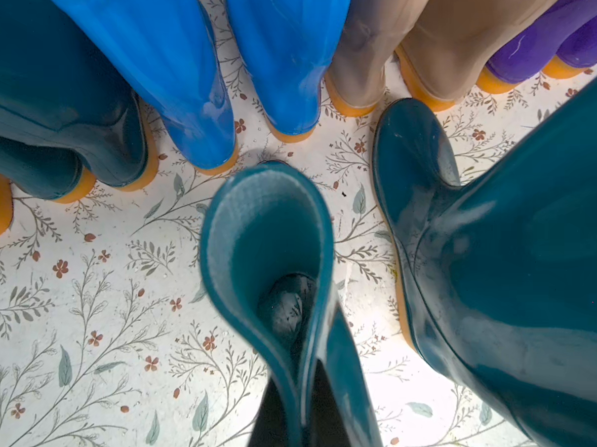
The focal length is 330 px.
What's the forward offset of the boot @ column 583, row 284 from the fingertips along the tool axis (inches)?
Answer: roughly 1.5 inches
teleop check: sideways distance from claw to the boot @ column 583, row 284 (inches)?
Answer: 4.5 inches to the right
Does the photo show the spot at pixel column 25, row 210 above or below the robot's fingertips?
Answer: above
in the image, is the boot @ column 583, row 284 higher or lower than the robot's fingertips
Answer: higher
